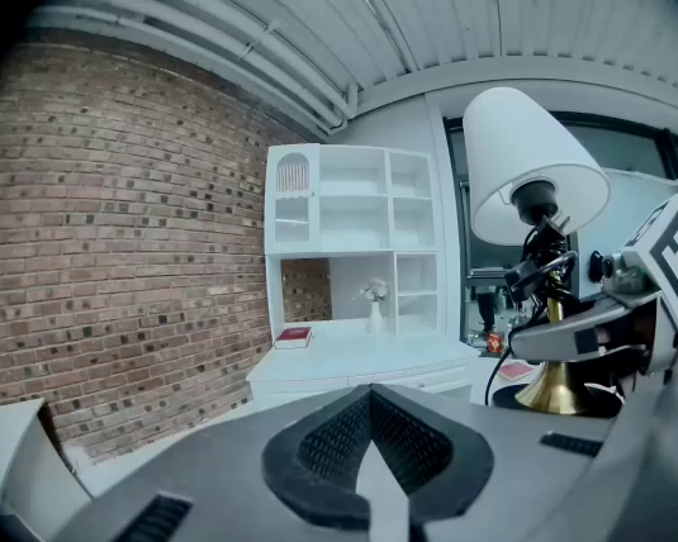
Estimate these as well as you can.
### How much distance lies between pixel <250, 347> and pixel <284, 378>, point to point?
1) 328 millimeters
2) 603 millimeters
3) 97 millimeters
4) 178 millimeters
2) 603 millimeters

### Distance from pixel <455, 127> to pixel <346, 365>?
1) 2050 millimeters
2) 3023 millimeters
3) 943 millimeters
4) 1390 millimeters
1) 2050 millimeters

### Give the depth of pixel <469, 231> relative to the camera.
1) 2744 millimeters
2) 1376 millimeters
2) 1376 millimeters

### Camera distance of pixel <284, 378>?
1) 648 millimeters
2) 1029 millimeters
1) 648 millimeters

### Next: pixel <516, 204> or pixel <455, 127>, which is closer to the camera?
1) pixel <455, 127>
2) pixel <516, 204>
2) pixel <516, 204>

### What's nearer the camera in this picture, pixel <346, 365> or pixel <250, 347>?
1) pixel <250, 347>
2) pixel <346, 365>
2) pixel <346, 365>

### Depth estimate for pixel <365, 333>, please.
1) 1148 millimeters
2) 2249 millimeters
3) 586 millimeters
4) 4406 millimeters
1) 1148 millimeters

